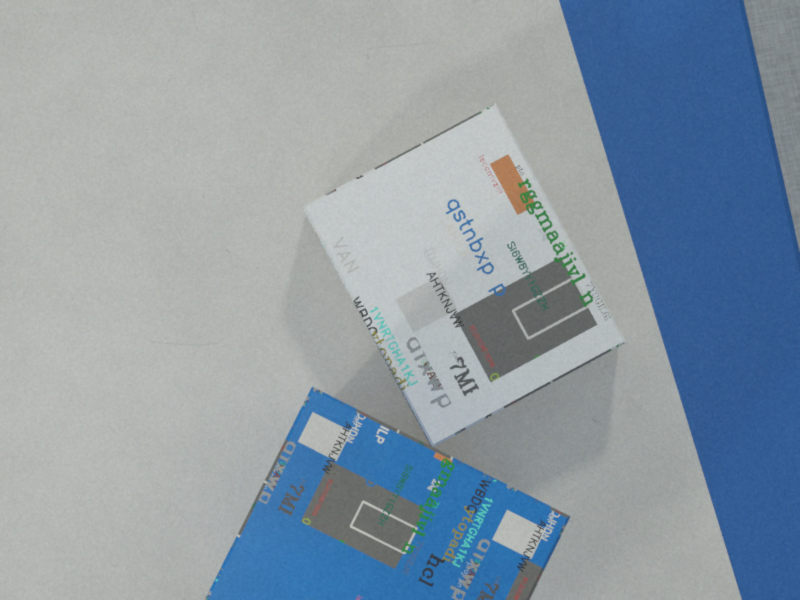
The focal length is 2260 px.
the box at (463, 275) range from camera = 28.5 inches
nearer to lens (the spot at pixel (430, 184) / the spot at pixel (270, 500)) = The spot at pixel (270, 500)
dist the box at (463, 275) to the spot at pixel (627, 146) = 3.0 inches
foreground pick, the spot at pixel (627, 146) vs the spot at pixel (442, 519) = The spot at pixel (442, 519)
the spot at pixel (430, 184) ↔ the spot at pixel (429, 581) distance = 8.1 inches
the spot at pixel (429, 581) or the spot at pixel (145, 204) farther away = The spot at pixel (145, 204)
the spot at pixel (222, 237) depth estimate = 29.6 inches
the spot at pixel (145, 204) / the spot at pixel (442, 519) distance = 9.4 inches
